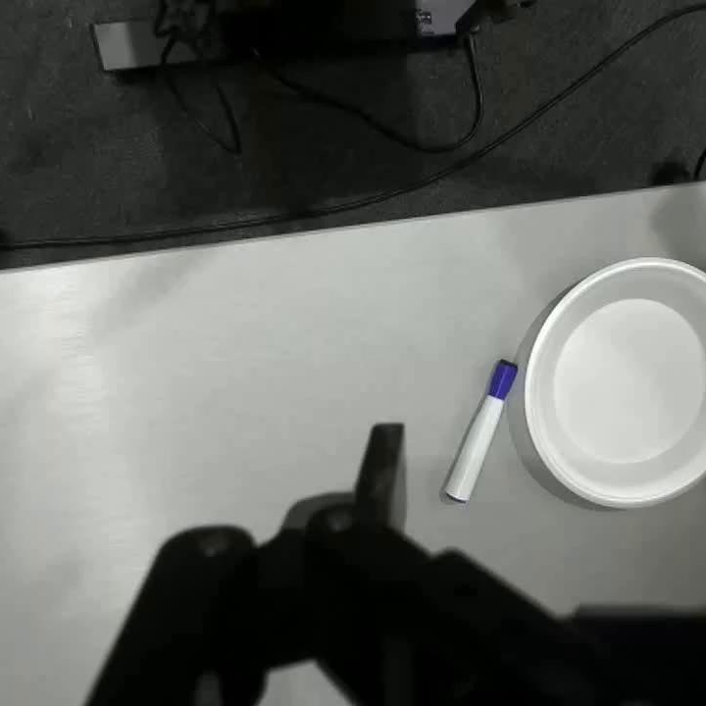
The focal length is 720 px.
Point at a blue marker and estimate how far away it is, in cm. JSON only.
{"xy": [469, 462], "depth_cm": 63.0}
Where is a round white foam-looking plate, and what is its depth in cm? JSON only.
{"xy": [638, 380], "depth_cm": 66.5}
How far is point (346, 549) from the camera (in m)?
0.108
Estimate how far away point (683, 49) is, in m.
1.394
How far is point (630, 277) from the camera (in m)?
0.627
